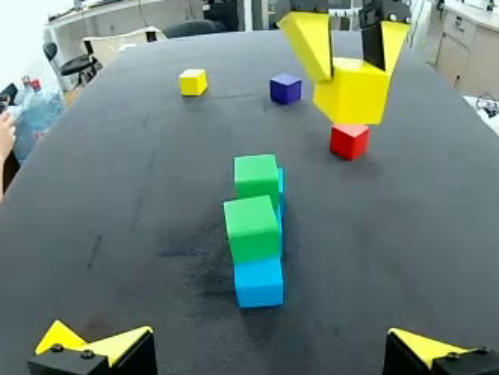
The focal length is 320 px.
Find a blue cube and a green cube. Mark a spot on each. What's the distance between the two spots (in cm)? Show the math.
Blue cube: at (259, 282), depth ≈ 20.1 cm
Green cube: at (248, 216), depth ≈ 19.7 cm
Gap across the image ≈ 4.2 cm
Depth gap = 20.1 − 19.7 = 0.4 cm
Total distance = √(gap across the image² + depth gap²) = √(4.2² + 0.4²) = 4.2 cm
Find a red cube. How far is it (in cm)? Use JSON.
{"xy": [350, 138], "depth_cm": 30.9}
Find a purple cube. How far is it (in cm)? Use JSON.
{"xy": [286, 88], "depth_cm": 39.0}
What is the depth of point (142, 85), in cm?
48.7
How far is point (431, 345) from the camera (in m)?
0.082
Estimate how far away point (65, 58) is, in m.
2.270
